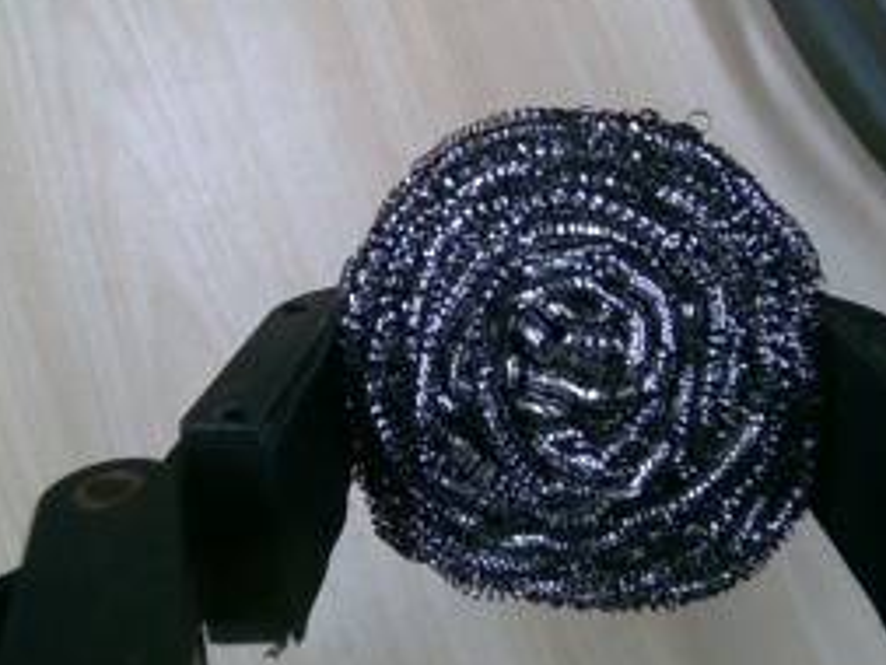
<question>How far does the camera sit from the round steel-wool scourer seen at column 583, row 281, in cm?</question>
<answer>The round steel-wool scourer seen at column 583, row 281 sits about 6.9 cm away.</answer>
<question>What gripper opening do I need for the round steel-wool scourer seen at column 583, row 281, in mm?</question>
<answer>I'd put it at 45 mm.</answer>
